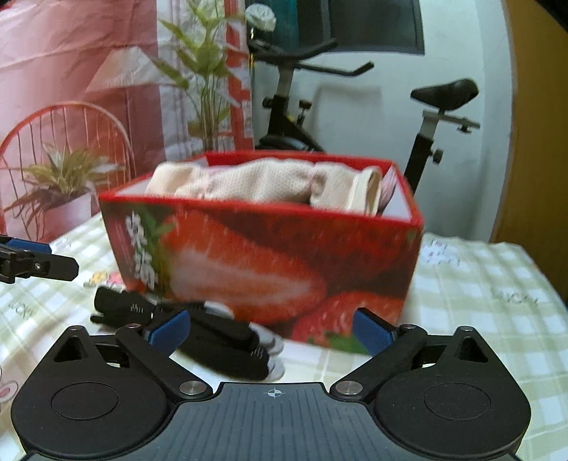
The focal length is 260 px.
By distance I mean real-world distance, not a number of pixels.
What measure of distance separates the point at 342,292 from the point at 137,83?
74.5 cm

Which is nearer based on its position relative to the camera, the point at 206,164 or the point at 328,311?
the point at 328,311

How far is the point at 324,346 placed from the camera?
0.219 metres

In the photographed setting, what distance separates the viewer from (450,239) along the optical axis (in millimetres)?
400

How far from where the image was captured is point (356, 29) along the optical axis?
0.952 meters

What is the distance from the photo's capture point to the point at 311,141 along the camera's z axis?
0.990 meters

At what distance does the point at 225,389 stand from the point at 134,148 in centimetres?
75.4

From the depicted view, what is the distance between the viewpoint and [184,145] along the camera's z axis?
0.768 meters

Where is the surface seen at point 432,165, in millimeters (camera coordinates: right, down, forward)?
(705, -359, 962)

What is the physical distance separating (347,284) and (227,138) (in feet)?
2.808

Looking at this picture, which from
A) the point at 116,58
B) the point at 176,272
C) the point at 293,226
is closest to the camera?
the point at 293,226

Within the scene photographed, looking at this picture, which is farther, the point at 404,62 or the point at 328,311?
the point at 404,62

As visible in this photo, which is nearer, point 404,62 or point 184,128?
point 184,128

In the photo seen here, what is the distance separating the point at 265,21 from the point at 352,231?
154.6cm

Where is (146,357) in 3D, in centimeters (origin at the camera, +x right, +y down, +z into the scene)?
(-3.6, 3.2, 6.6)

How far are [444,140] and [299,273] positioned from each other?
110.5 centimetres

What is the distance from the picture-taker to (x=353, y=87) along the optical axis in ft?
3.343

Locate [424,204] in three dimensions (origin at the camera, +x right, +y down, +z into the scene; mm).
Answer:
(696, -199, 1055)

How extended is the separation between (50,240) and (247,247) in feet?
2.017

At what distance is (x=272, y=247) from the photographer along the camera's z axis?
18.8 cm

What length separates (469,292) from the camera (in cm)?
26.5

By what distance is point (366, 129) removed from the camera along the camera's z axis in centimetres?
107.5

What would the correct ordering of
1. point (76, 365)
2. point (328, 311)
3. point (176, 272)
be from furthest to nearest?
point (176, 272) → point (328, 311) → point (76, 365)
